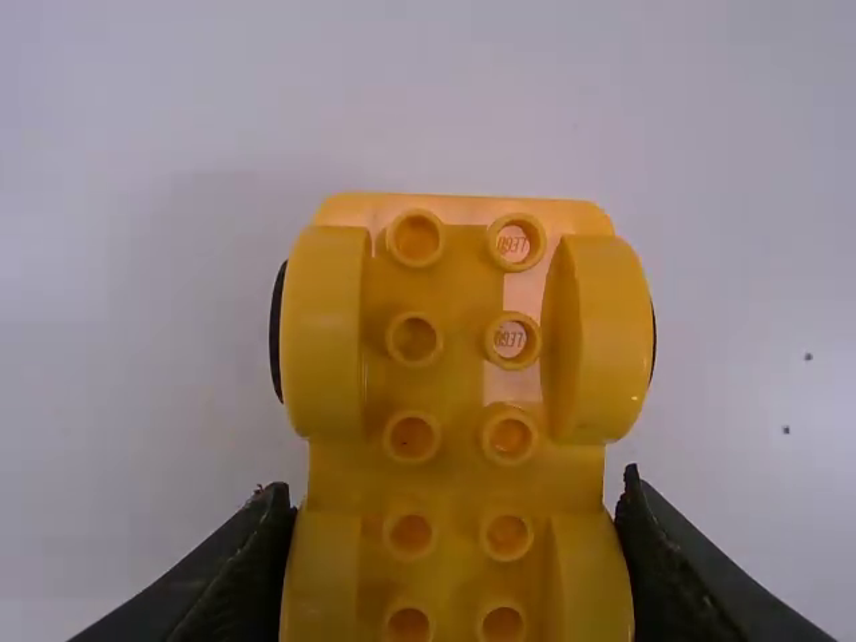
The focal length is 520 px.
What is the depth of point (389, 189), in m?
0.133
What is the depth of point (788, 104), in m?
0.138
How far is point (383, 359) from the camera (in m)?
0.080
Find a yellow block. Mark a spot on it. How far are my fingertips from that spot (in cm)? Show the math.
Where the fingertips would meet: pixel (442, 515), depth: about 9.5 cm
Yellow block: pixel (468, 337), depth: about 8.1 cm
Ahead = object depth - fingertip depth = 8.1 - 9.5 = -1.4 cm
Right of the fingertips: about 0.4 cm
Down from the fingertips: about -3.3 cm
Distance = sqrt(ahead^2 + right^2 + down^2) = sqrt((-1.4)^2 + 0.4^2 + (-3.3)^2) = 3.6 cm
